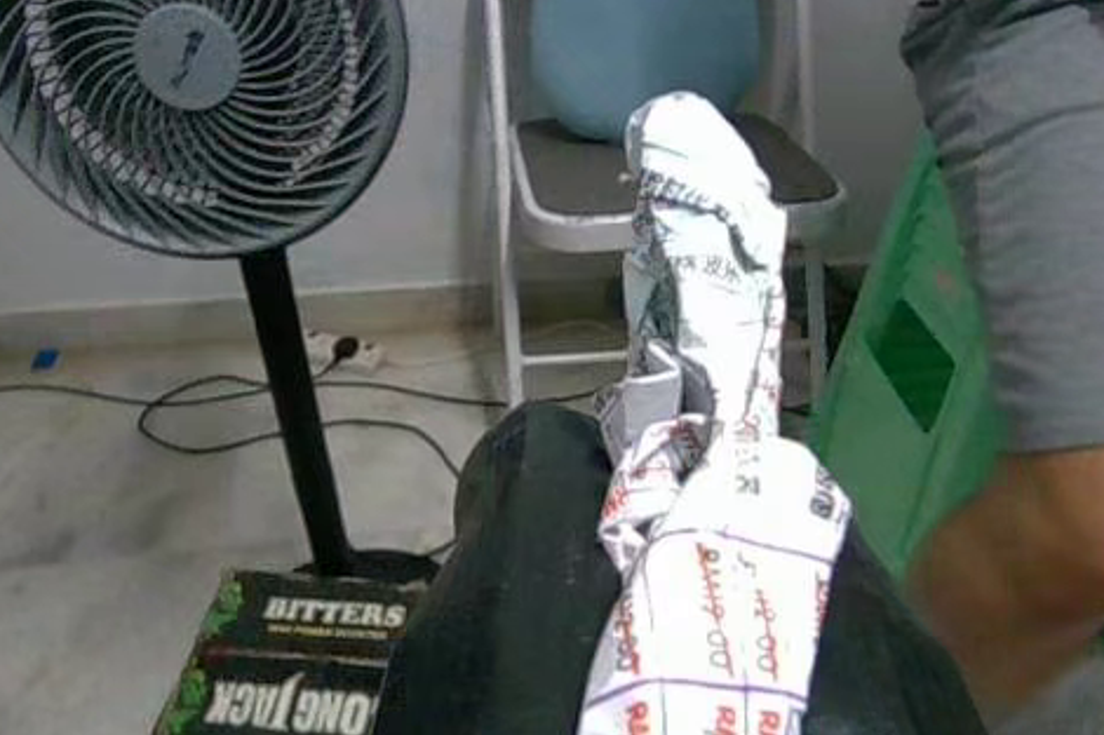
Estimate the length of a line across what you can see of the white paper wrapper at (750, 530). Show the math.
Actual span ≈ 1.6 cm
Endpoints: (603, 514), (841, 541)
Span in pixels = √((841 - 603)² + (541 - 514)²) = 240 px
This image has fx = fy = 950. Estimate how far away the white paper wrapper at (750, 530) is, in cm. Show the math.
Distance from the camera = focal length · actual span / span in pixels = 950 · 1.6 / 240 = 6.3 cm
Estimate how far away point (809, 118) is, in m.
1.206
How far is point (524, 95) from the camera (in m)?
1.234
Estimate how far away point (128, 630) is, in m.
1.015
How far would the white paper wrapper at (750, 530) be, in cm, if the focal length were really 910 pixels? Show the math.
Distance from the camera = focal length · actual span / span in pixels = 910 · 1.6 / 240 = 6.1 cm
